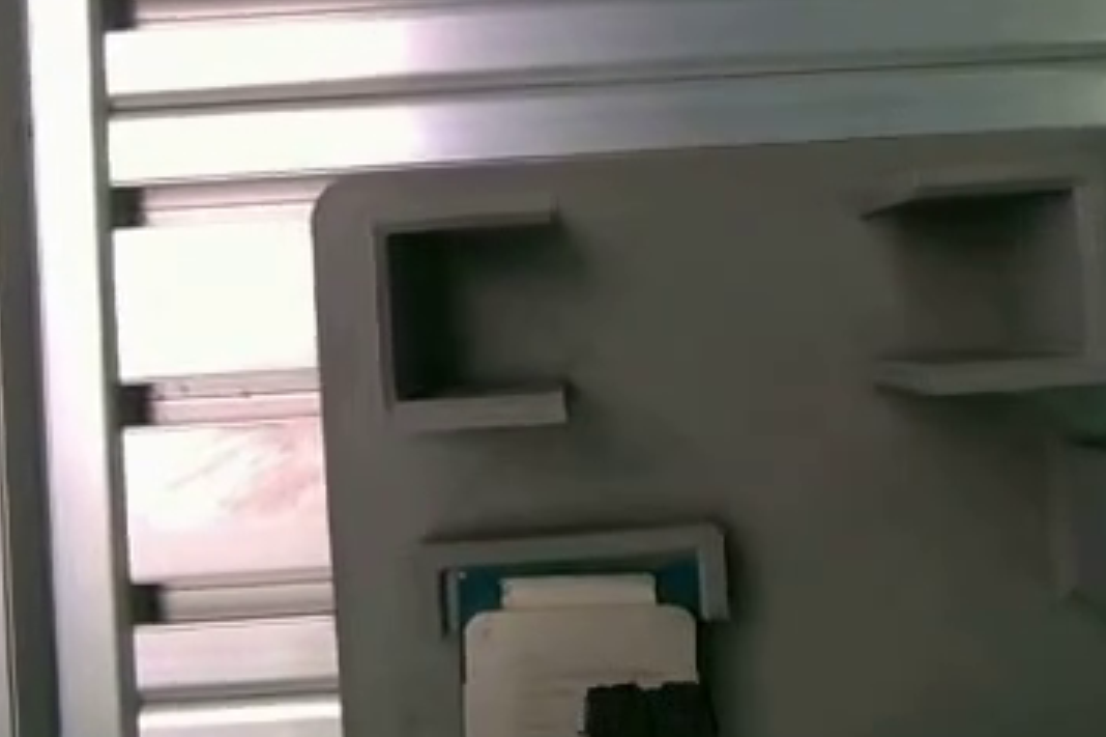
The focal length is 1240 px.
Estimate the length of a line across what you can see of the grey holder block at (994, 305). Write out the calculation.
Actual span: about 3.7 cm
Edges: (984, 168), (1001, 388)
Apparent span = sqrt((1001 - 984)^2 + (388 - 168)^2) = 221 px
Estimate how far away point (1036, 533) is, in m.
0.242
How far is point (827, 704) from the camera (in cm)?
24.1
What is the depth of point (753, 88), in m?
0.251
